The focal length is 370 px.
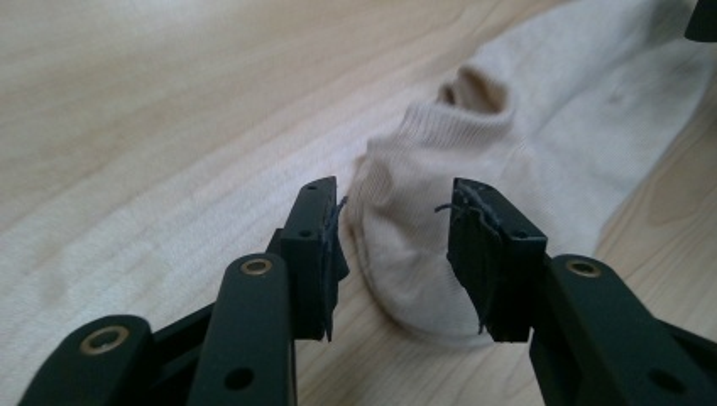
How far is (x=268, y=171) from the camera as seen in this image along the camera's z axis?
123mm

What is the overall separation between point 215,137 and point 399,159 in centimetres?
6.1

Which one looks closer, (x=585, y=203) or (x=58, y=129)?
(x=58, y=129)

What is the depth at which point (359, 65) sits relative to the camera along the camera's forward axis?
0.484 feet

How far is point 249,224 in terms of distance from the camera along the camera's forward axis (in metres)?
0.116

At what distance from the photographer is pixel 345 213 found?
113 millimetres

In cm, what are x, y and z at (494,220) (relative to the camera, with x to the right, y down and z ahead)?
(2.9, 0.4, 7.7)

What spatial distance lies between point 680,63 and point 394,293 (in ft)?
0.698

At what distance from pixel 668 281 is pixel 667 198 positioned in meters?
0.041

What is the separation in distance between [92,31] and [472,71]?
0.437 feet

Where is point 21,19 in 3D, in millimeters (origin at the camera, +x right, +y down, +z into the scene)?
(-107, -58, 116)

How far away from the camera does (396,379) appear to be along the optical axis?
112 mm

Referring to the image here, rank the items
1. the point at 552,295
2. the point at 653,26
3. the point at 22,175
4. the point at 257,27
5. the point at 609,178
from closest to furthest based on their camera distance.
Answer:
1. the point at 552,295
2. the point at 22,175
3. the point at 257,27
4. the point at 609,178
5. the point at 653,26

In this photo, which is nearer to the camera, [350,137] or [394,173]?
[394,173]

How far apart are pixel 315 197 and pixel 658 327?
0.068 metres

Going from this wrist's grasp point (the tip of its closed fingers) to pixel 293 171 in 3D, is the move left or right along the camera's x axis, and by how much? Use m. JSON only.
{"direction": "left", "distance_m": 0.032}

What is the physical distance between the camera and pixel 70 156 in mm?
108

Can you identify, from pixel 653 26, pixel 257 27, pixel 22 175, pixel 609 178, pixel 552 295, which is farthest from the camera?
pixel 653 26

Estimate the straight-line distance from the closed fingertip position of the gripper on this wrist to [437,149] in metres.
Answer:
0.033

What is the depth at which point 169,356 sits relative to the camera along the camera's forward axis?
0.210 feet

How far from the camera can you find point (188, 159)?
11.7 centimetres

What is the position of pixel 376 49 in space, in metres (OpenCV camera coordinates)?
(0.007, -0.064, 0.153)

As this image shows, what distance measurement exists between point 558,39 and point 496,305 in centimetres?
14.2

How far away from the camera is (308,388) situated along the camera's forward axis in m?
0.105

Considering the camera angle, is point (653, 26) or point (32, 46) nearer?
point (32, 46)

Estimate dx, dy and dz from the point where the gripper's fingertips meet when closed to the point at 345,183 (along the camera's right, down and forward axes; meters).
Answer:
(-0.014, -0.014, 0.014)

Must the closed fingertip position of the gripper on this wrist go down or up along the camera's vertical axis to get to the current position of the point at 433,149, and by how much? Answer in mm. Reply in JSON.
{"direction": "up", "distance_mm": 26}
